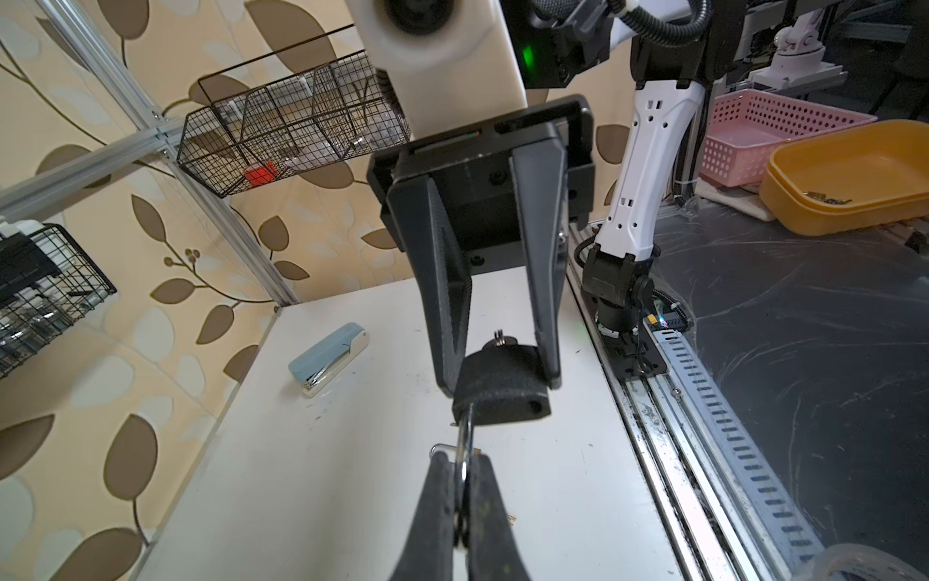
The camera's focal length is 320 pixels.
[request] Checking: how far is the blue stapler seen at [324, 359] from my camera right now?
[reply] The distance between the lens and the blue stapler seen at [324, 359] is 60.1 cm.
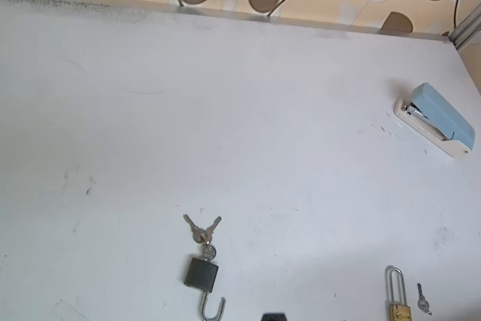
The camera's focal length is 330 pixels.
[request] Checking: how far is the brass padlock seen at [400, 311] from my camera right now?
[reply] The distance between the lens and the brass padlock seen at [400, 311] is 44.1 cm.
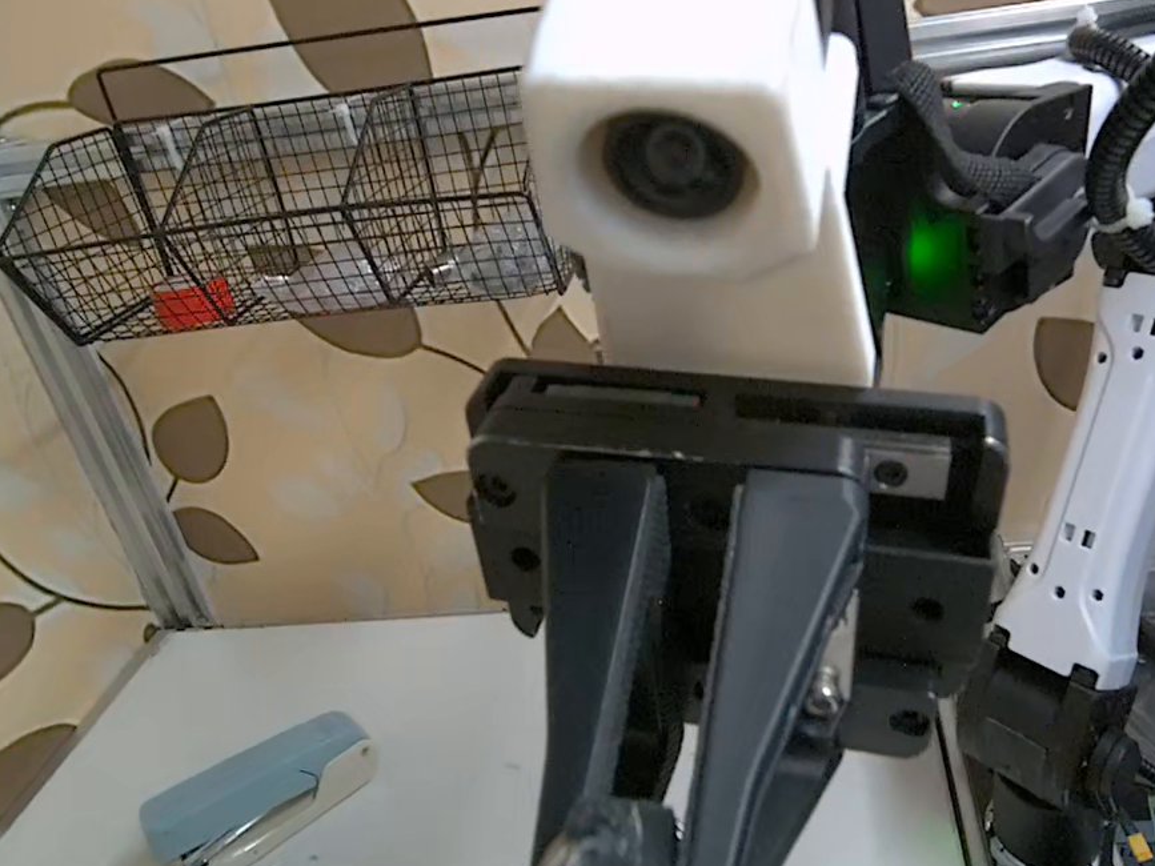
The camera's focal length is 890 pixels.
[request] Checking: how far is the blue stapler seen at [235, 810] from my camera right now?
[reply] The distance between the lens and the blue stapler seen at [235, 810] is 60.3 cm.
